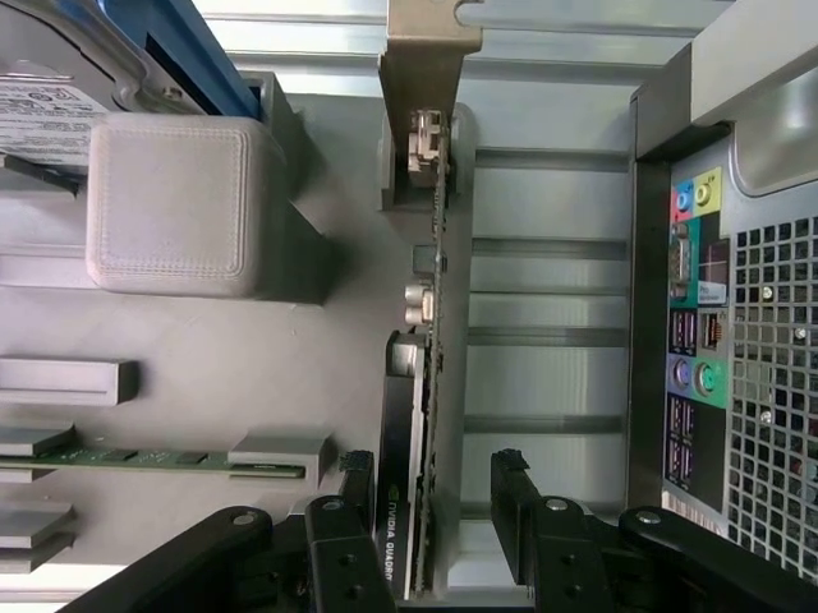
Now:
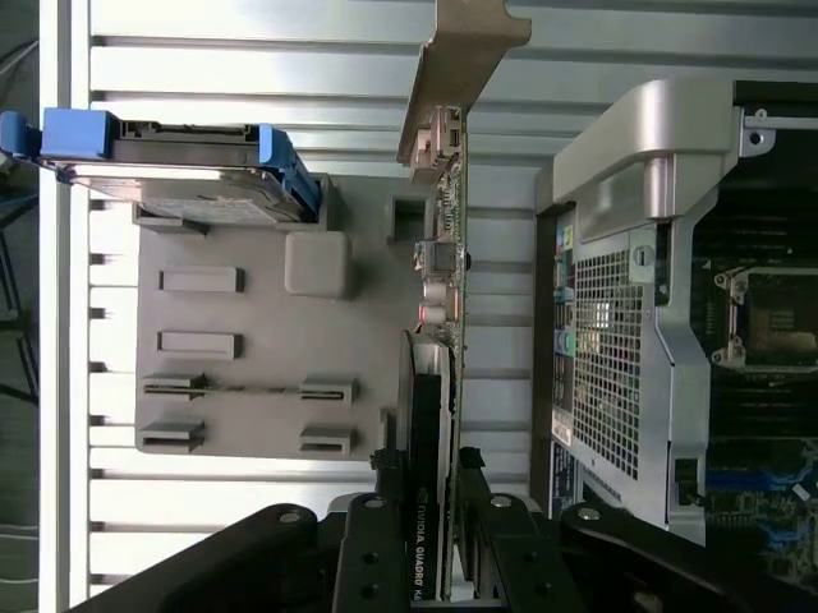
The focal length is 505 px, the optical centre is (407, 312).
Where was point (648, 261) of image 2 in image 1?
out of view
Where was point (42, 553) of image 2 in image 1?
out of view
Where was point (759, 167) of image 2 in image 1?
out of view
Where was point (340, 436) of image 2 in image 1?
hidden
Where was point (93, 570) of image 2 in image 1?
out of view
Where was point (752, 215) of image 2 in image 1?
out of view
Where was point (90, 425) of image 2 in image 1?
out of view
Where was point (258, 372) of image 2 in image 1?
[166, 425]
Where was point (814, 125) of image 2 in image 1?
out of view
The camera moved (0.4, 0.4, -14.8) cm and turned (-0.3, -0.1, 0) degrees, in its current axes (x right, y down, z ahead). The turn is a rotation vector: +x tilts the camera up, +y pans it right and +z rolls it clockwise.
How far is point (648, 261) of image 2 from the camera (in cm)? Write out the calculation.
Match in image 1: out of view, so can't triangulate
Estimated depth ≈ 22.1 cm
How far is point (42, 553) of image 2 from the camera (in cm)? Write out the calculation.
Match in image 1: out of view, so can't triangulate
Estimated depth ≈ 37.3 cm
